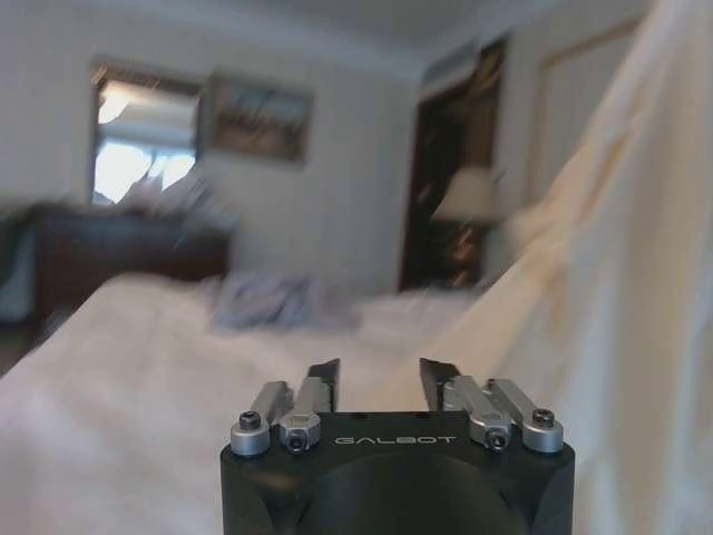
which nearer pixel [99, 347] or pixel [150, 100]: Pixel [99, 347]
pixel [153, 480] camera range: 0.41 m
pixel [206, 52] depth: 3.27 m
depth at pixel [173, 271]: 2.91 m
